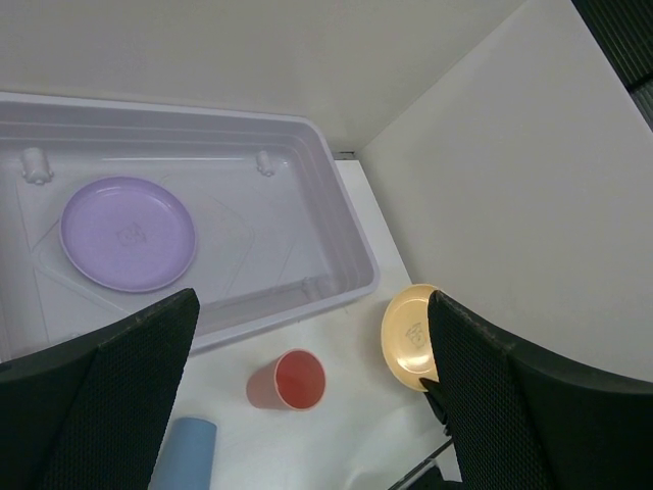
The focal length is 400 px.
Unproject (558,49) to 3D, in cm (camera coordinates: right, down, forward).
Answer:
(41.1, -35.3, 70.2)

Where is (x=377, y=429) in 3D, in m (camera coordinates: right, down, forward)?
(0.097, 0.347, 0.767)

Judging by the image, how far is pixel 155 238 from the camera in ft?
2.19

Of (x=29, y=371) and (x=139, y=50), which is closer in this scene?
(x=29, y=371)

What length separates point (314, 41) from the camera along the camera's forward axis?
0.64 meters

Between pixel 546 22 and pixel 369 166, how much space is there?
49.8 cm

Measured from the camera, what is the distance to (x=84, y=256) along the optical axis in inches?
23.43

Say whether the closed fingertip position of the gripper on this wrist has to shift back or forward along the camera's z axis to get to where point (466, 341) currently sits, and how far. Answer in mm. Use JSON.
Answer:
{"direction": "back", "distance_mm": 45}

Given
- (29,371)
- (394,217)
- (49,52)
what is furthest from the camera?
(394,217)

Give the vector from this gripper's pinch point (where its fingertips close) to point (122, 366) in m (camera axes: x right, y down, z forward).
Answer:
(-0.042, 0.011, -0.055)

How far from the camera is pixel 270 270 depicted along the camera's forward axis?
30.40 inches

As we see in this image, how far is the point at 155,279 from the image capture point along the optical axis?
2.102 ft

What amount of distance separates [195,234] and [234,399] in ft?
0.94

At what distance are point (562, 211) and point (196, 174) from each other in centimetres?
69.2

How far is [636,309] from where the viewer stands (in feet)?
2.22

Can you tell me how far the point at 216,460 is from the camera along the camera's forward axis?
0.59 metres

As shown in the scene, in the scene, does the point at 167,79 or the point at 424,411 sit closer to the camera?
the point at 167,79

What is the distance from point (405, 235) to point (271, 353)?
19.25 inches

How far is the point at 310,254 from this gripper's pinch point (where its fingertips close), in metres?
0.69

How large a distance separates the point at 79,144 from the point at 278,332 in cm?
45.1

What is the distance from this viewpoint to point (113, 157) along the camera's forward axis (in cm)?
67.9

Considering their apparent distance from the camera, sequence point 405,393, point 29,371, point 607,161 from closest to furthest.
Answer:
point 29,371, point 607,161, point 405,393

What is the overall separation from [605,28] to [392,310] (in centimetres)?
204.0

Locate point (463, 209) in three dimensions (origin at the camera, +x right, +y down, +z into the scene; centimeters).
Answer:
(30.6, -8.6, 89.2)

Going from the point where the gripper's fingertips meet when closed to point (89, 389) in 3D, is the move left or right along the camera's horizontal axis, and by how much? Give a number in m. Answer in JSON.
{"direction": "left", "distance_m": 0.042}

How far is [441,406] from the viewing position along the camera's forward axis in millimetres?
709
